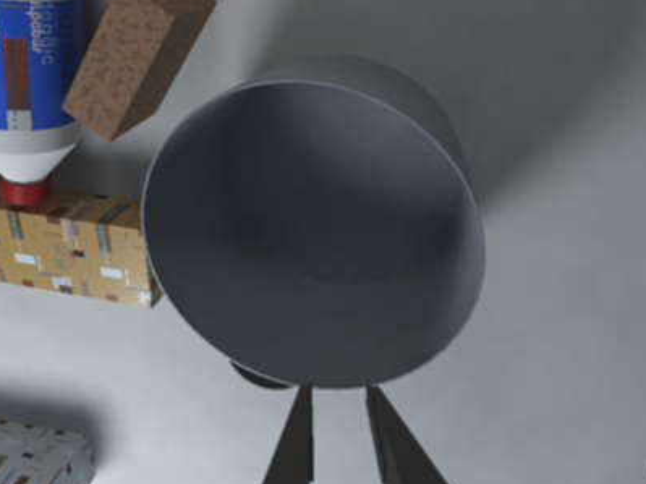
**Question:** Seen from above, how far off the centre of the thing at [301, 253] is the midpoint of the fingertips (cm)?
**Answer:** around 4.6 centimetres

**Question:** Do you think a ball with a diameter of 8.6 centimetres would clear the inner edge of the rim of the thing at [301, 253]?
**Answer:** yes

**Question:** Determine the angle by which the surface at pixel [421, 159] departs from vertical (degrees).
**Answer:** around 90 deg

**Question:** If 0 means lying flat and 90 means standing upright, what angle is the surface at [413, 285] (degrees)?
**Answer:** around 84 deg

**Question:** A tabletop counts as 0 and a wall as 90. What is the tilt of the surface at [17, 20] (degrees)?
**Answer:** around 38 deg

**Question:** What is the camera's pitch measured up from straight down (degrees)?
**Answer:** around 31 deg

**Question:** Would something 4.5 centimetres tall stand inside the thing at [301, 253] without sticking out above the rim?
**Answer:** yes

